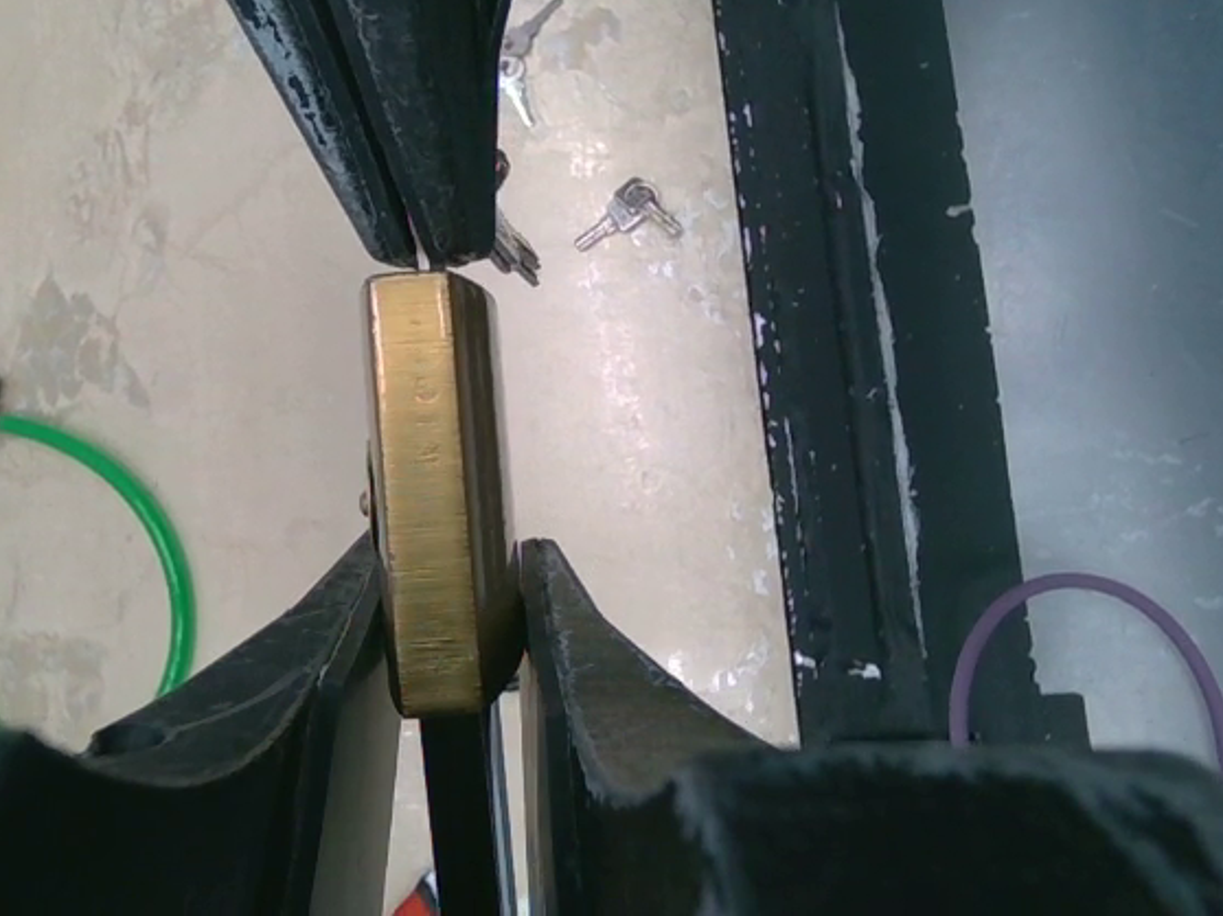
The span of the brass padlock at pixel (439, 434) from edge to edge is 1.3 centimetres.
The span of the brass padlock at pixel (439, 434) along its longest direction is 4.4 centimetres.
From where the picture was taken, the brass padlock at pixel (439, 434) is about 9.5 centimetres away.
